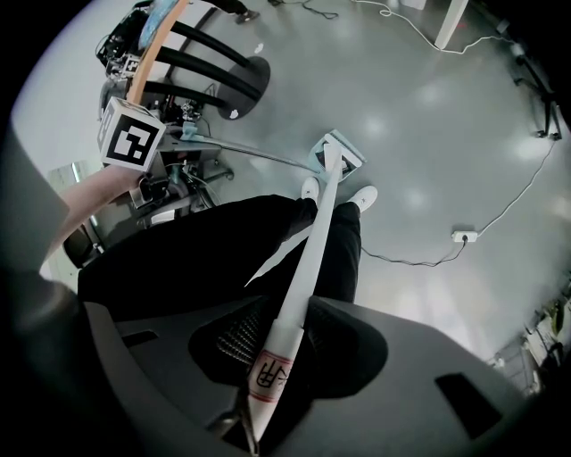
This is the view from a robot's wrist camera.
Q: The spot at column 257, row 137 to the spot at column 375, row 181, how far?
[A] 33.0 inches
[B] 57.3 inches
A: A
Q: The spot at column 268, row 151 to the spot at column 213, row 154, how far?
[A] 12.9 inches
[B] 19.8 inches
[C] 30.4 inches
A: C
Q: The spot at column 339, row 134 to the spot at column 405, row 298, how far?
[A] 24.8 inches
[B] 47.3 inches
[C] 13.0 inches
A: B
Q: Is the spot at column 339, row 134 less than 13 inches from the camera?
[A] Yes
[B] No
A: B
Q: depth of the spot at column 268, row 151
[A] 53.1 inches
[B] 34.0 inches
A: B
Q: Would the spot at column 213, row 154 be farther from the viewpoint than the spot at column 184, row 161?
[A] No
[B] Yes
A: B
